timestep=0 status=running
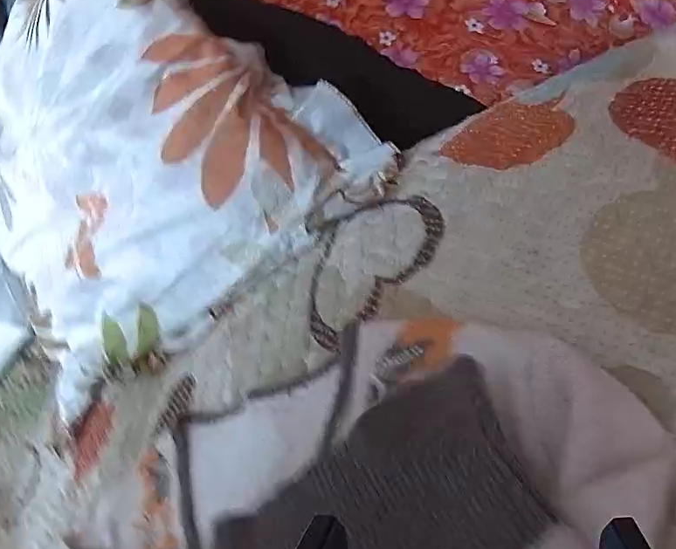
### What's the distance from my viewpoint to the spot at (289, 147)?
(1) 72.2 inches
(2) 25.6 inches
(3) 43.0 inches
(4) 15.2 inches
(4)

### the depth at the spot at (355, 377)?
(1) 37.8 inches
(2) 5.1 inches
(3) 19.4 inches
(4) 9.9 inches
(4)

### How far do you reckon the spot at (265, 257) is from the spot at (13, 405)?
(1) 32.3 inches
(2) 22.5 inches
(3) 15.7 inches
(2)

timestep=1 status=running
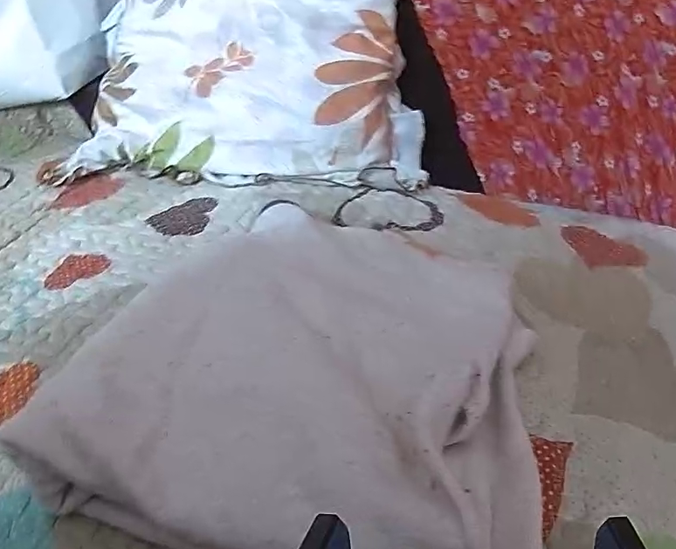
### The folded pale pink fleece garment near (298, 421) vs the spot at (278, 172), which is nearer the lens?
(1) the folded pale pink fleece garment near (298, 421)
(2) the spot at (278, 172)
(1)

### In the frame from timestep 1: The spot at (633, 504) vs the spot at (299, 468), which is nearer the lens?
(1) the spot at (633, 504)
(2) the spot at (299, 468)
(2)

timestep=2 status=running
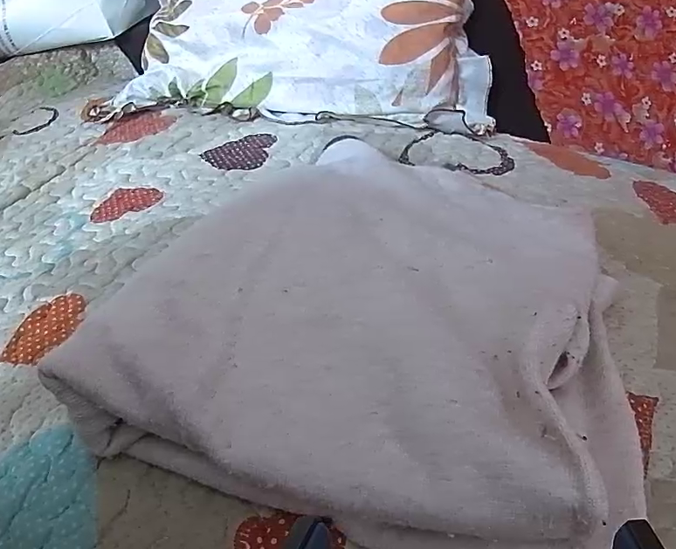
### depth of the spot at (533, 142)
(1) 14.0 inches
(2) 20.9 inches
(2)

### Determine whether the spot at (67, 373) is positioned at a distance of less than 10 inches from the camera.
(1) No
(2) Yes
(2)

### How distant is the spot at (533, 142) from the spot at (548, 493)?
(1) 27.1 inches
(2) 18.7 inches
(2)

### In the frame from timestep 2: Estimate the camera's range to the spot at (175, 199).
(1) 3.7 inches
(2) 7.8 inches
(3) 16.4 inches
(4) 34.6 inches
(3)

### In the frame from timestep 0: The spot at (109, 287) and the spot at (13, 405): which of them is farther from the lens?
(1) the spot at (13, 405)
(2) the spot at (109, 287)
(1)

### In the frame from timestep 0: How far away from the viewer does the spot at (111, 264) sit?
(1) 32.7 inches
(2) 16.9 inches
(2)

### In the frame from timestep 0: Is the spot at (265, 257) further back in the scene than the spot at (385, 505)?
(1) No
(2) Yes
(2)

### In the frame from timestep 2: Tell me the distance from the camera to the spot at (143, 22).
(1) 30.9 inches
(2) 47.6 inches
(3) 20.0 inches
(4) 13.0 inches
(1)

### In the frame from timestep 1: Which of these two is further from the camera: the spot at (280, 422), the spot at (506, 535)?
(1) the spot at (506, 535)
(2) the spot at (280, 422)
(2)

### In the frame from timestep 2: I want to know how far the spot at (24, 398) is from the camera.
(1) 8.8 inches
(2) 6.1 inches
(1)

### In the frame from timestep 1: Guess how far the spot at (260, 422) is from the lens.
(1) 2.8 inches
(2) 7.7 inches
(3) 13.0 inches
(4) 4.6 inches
(2)

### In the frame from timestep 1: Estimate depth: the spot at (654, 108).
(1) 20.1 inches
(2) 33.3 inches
(1)

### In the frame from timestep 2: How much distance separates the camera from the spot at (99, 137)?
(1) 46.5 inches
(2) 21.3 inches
(2)

